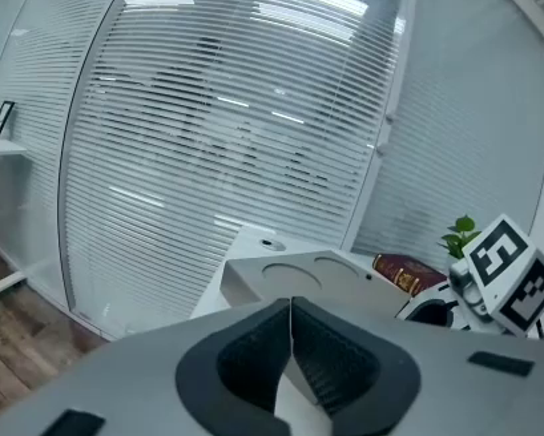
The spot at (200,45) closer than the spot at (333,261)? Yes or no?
no

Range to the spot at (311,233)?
about 23.3 in

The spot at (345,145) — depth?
about 21.0 in

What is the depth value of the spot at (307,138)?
about 20.9 in

